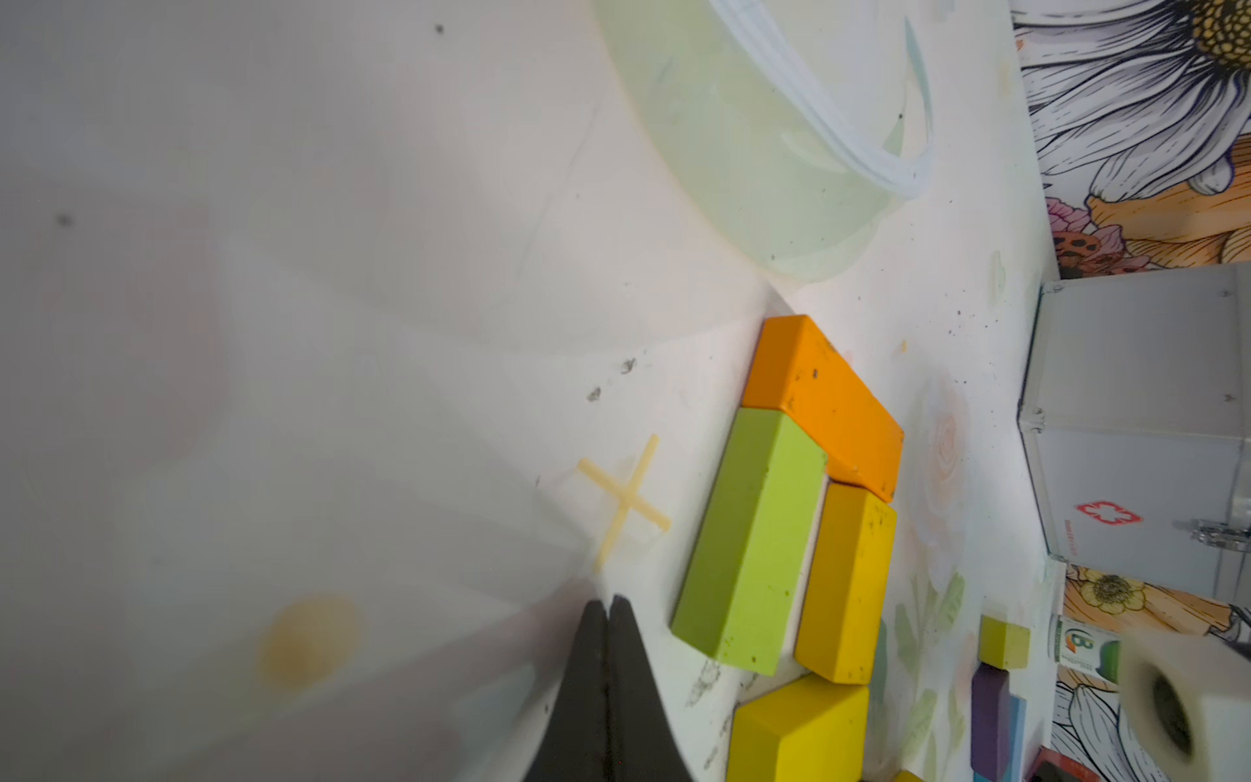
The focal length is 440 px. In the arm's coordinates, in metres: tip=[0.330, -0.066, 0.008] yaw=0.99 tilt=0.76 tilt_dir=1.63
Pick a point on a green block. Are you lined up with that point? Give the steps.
Green block: pixel (740, 584)
Going straight down, the gripper lands at: (600, 617)
Gap right in the picture ≈ 0.034 m
Gap up in the picture ≈ 0.001 m
Picture right, in the arm's axes = (cos(yaw), sin(yaw)) = (cos(0.99), sin(0.99)) = (0.549, 0.836)
Picture up, in the arm's axes = (-sin(yaw), cos(yaw)) = (-0.836, 0.549)
Move = gap right × picture right + gap up × picture up = 0.034 × (0.549, 0.836) + 0.001 × (-0.836, 0.549) = (0.018, 0.029) m
Goal = tip + move = (0.330, -0.066) + (0.018, 0.029) = (0.348, -0.037) m
Length of the move = √(0.018² + 0.029²) = 0.034 m
Lined up (within 0.02 m)? 0.034 ≥ 0.02, so no
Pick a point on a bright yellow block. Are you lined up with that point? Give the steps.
Bright yellow block: pixel (840, 620)
Going straight down, the gripper lands at: (600, 617)
Gap right in the picture ≈ 0.090 m
Gap up in the picture ≈ -0.027 m
Picture right, in the arm's axes = (cos(yaw), sin(yaw)) = (cos(0.99), sin(0.99)) = (0.549, 0.836)
Picture up, in the arm's axes = (-sin(yaw), cos(yaw)) = (-0.836, 0.549)
Move = gap right × picture right + gap up × picture up = 0.090 × (0.549, 0.836) + (-0.027) × (-0.836, 0.549) = (0.072, 0.060) m
Goal = tip + move = (0.330, -0.066) + (0.072, 0.060) = (0.402, -0.006) m
Length of the move = √(0.072² + 0.060²) = 0.094 m
Lined up (within 0.02 m)? 0.094 ≥ 0.02, so no
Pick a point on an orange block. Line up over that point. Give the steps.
Orange block: pixel (801, 381)
Going straight down, the gripper lands at: (600, 617)
Gap right in the picture ≈ 0.062 m
Gap up in the picture ≈ 0.048 m
Picture right, in the arm's axes = (cos(yaw), sin(yaw)) = (cos(0.99), sin(0.99)) = (0.549, 0.836)
Picture up, in the arm's axes = (-sin(yaw), cos(yaw)) = (-0.836, 0.549)
Move = gap right × picture right + gap up × picture up = 0.062 × (0.549, 0.836) + 0.048 × (-0.836, 0.549) = (-0.006, 0.078) m
Goal = tip + move = (0.330, -0.066) + (-0.006, 0.078) = (0.324, 0.012) m
Length of the move = √((-0.006)² + 0.078²) = 0.078 m
Lined up before moving (within 0.02 m)? 0.078 ≥ 0.02, so no
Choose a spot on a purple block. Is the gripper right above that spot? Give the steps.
Purple block: pixel (992, 702)
Going straight down, the gripper lands at: (600, 617)
Gap right in the picture ≈ 0.313 m
Gap up in the picture ≈ -0.160 m
Picture right, in the arm's axes = (cos(yaw), sin(yaw)) = (cos(0.99), sin(0.99)) = (0.549, 0.836)
Picture up, in the arm's axes = (-sin(yaw), cos(yaw)) = (-0.836, 0.549)
Move = gap right × picture right + gap up × picture up = 0.313 × (0.549, 0.836) + (-0.160) × (-0.836, 0.549) = (0.306, 0.174) m
Goal = tip + move = (0.330, -0.066) + (0.306, 0.174) = (0.636, 0.108) m
Length of the move = √(0.306² + 0.174²) = 0.352 m
Lined up (within 0.02 m)? 0.352 ≥ 0.02, so no
